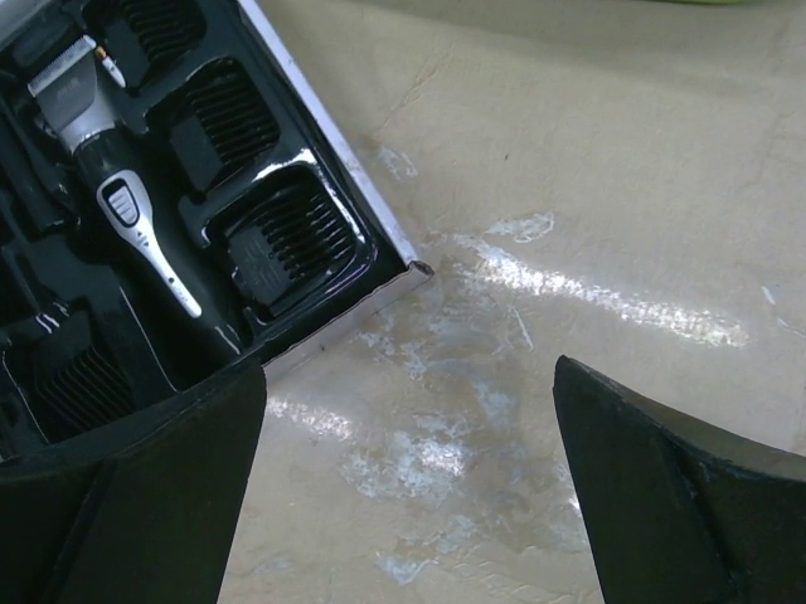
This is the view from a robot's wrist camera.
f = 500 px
(1) Which half of the picture (left or right) would you mask so that the clipper at (111, 190) disappears? Return JSON.
Solution: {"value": "left"}
(2) Which side of the clipper at (111, 190) needs a block so the guide comb at (291, 237) can't slide sideways into it, left or right, from the camera's view? Return JSON.
Solution: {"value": "right"}
